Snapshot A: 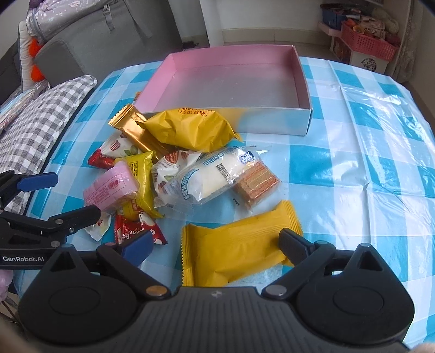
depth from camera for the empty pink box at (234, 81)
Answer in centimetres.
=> 32.9 centimeters
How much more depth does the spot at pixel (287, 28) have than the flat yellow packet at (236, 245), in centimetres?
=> 77.4 centimeters
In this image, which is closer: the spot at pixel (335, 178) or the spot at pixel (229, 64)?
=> the spot at pixel (335, 178)
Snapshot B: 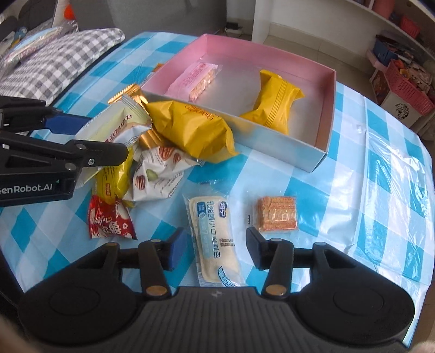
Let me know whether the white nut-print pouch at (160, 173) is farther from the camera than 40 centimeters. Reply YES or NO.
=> NO
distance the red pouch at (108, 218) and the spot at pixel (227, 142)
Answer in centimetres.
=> 14.5 centimeters
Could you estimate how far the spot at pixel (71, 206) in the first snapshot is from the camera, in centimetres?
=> 26.4 centimeters
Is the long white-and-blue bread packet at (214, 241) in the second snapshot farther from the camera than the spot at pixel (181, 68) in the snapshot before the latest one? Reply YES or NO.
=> NO
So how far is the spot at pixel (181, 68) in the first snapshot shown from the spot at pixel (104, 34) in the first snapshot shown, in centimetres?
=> 37.1 centimeters
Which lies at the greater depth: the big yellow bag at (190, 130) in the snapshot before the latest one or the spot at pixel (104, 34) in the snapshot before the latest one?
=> the spot at pixel (104, 34) in the snapshot before the latest one
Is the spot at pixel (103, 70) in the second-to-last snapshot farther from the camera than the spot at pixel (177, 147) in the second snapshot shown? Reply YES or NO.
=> YES
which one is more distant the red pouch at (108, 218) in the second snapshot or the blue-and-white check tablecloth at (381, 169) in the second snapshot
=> the blue-and-white check tablecloth
